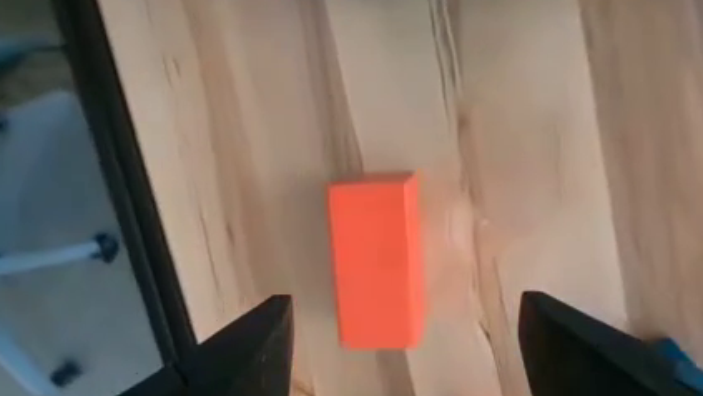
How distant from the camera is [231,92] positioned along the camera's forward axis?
22.1cm

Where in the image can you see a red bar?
(376, 260)

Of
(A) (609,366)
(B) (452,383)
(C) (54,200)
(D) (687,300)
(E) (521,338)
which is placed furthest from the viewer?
(C) (54,200)

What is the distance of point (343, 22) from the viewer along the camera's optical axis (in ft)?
0.679

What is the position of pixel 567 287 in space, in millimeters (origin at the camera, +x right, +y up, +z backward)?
(83, -34, -204)

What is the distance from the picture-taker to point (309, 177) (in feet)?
0.720

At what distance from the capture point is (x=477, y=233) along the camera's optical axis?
208mm

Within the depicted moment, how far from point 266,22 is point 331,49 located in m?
0.028

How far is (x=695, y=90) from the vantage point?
18.5 centimetres

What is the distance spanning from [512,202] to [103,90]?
17.7cm

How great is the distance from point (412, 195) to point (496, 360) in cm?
8.1

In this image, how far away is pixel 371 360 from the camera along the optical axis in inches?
8.93

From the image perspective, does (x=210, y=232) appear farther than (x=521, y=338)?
Yes

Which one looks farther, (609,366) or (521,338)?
(521,338)

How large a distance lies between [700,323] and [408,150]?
0.127 meters

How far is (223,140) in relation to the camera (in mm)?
225

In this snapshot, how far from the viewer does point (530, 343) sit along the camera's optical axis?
0.097 metres

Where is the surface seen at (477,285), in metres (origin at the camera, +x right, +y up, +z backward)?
(0.050, -0.035, -0.212)
